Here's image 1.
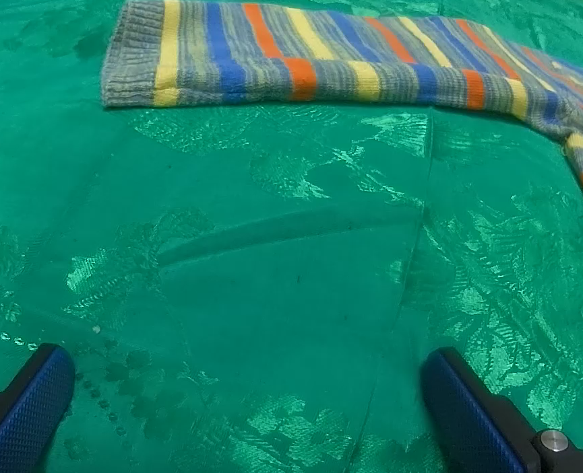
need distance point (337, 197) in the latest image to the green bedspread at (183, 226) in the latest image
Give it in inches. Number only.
1.9
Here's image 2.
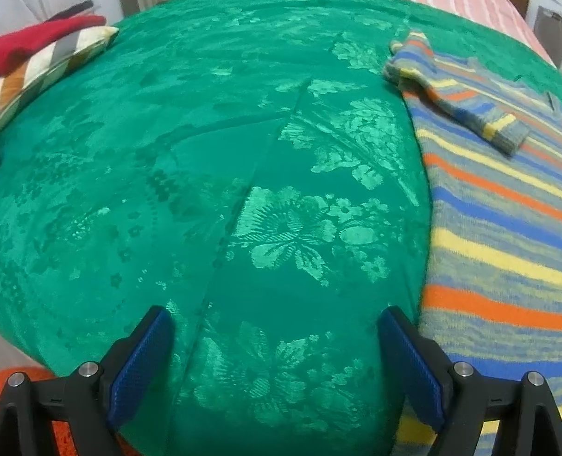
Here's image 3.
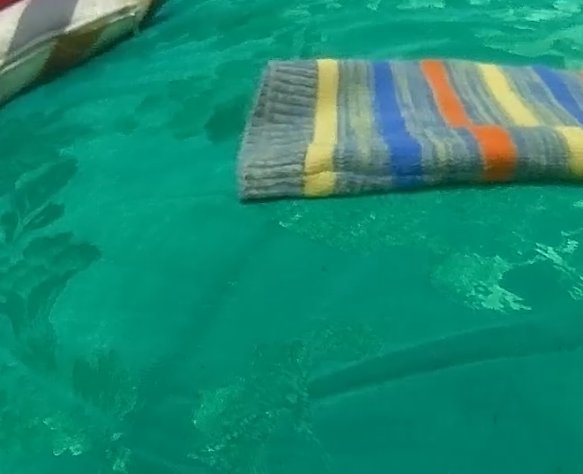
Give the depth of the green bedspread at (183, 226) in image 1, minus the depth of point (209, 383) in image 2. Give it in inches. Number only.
0.9
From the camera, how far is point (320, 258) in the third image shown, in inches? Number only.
5.6
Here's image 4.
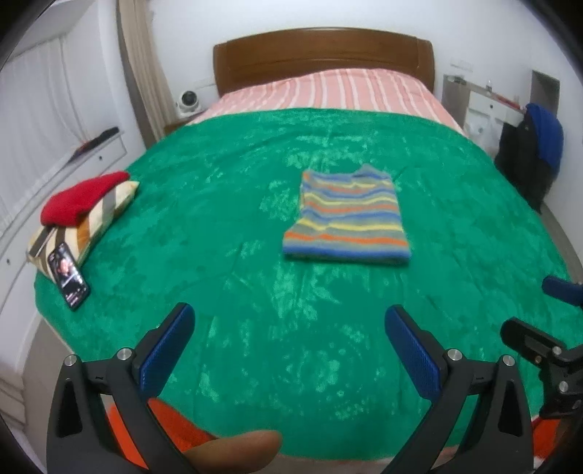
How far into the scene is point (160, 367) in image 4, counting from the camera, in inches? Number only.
2.7
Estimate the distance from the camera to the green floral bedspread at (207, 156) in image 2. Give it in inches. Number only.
6.3
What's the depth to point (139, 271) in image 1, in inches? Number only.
4.1
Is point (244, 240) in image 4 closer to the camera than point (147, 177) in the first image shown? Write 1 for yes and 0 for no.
0
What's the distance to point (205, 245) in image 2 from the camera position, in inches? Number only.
4.9
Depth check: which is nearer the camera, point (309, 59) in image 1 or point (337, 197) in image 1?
point (337, 197) in image 1
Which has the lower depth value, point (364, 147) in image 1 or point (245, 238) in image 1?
point (245, 238) in image 1
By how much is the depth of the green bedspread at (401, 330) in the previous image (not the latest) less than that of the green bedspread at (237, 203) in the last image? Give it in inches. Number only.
12.6
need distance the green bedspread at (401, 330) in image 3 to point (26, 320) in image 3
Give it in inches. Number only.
4.1
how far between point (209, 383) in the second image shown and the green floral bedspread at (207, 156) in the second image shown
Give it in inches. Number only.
4.8
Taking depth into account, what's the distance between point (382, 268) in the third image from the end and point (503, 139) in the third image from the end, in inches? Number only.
6.0
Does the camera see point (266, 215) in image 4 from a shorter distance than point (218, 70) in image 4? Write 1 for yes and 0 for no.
1
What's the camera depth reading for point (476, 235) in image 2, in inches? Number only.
4.9
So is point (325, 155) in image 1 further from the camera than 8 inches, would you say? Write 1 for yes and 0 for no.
0
